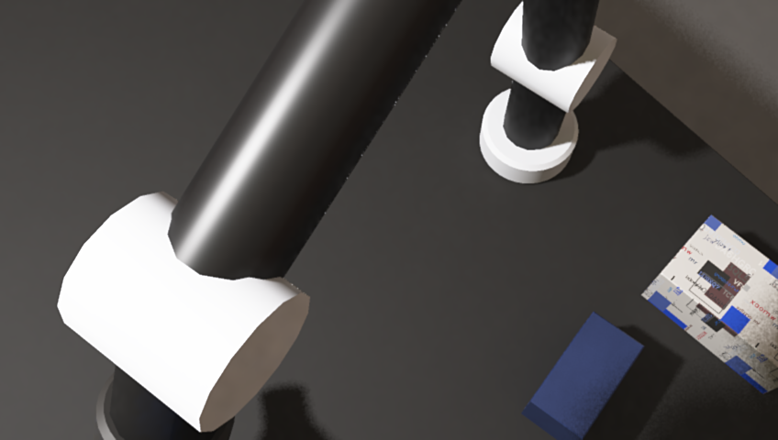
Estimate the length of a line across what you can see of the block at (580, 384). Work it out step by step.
Physical size ≈ 9.9 cm
Endpoints: (547, 432), (619, 329)
Size in the image = √((619 − 547)² + (432 − 329)²) = 126 px
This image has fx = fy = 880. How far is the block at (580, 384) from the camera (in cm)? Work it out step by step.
Distance from the camera = focal length × physical size ÷ size in the image = 880 × 9.9 ÷ 126 = 69.1 cm
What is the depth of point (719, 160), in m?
0.808
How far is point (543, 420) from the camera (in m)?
0.693
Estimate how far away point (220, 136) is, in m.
0.332
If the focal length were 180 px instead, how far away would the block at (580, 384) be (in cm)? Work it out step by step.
Distance from the camera = focal length × physical size ÷ size in the image = 180 × 9.9 ÷ 126 = 14.1 cm
